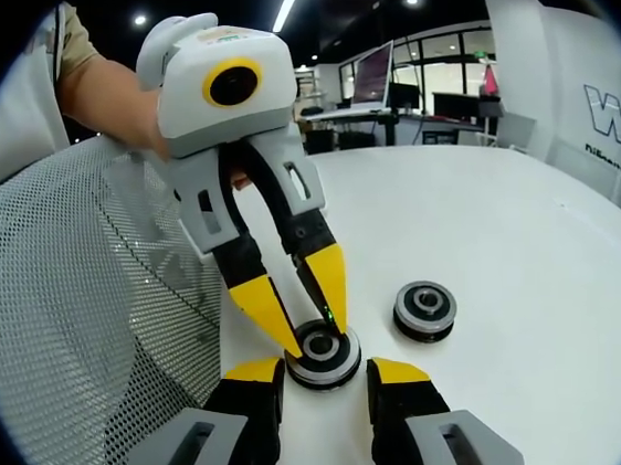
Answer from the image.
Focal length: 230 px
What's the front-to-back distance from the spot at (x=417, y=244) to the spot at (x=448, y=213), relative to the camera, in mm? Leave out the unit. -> 46
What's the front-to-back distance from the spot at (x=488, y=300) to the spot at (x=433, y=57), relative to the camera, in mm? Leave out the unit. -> 2322
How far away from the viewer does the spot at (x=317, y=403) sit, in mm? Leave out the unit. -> 102
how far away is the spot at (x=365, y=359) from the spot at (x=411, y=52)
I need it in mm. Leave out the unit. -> 4369
